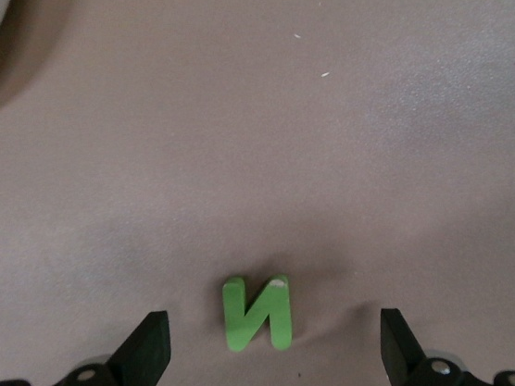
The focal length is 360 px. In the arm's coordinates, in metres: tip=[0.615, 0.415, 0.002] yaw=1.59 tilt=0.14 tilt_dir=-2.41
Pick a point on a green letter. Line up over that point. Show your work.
Green letter: at (272, 304)
Where the gripper would land: (275, 316)
Offset right in the image ~ 0.000 m
Offset up in the image ~ 0.007 m
Image right, in the arm's axes = (cos(yaw), sin(yaw)) = (cos(1.59), sin(1.59)) = (-0.019, 1.000)
Image up, in the arm's axes = (-sin(yaw), cos(yaw)) = (-1.000, -0.019)
Move = offset right * image right + offset up * image up = 0.000 * (-0.019, 1.000) + 0.007 * (-1.000, -0.019) = (-0.007, 0.000) m
Target = tip + move = (0.615, 0.415) + (-0.007, 0.000) = (0.608, 0.415) m
Length of the move = sqrt((-0.007)**2 + 0.000**2) = 0.007 m
Lined up already (within 0.02 m)? 0.007 < 0.02, so yes
